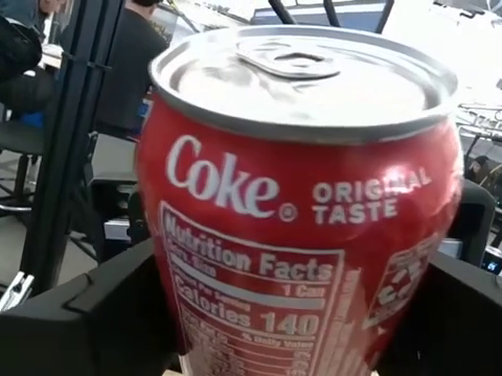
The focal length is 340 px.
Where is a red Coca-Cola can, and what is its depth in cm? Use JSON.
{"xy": [300, 161], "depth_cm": 5.2}
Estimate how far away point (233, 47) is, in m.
0.07
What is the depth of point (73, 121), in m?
0.31
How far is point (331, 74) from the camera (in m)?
0.07
